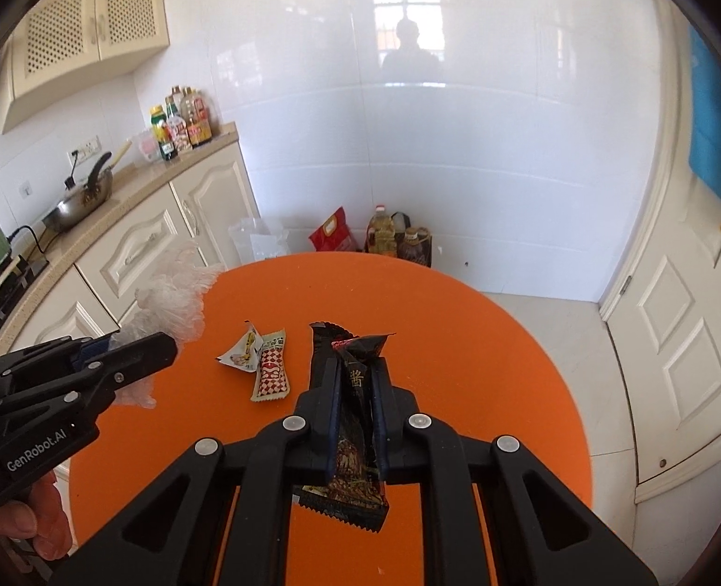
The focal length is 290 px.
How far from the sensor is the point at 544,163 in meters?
0.826

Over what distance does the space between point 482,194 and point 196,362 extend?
1.067m

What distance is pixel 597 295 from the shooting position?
3.725 ft

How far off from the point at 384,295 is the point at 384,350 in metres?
0.079

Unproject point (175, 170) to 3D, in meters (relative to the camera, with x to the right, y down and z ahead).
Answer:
(-0.604, -0.402, 0.741)

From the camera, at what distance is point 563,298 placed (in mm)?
1215

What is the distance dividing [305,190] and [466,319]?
102.0 centimetres

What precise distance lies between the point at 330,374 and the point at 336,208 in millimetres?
1153

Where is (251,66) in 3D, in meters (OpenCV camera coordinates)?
(-0.408, -0.864, 0.785)

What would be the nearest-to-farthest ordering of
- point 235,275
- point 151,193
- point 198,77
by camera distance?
1. point 235,275
2. point 151,193
3. point 198,77

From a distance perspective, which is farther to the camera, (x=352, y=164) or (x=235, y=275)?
(x=352, y=164)

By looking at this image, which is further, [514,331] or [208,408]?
[514,331]

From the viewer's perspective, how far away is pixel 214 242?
1.002m

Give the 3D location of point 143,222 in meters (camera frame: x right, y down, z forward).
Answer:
(-0.645, -0.213, 0.665)

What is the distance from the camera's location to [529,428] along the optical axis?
0.201 m

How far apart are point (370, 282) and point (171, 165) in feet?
2.857

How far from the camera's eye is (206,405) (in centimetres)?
24.5

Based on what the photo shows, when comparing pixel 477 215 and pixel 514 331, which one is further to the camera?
pixel 477 215

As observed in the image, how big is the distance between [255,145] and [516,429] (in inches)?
48.81

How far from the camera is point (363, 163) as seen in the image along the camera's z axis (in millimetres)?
1017

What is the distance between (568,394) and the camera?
0.215 metres

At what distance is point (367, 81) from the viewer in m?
0.793

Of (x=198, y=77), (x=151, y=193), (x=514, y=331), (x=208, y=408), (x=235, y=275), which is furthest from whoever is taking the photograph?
(x=198, y=77)
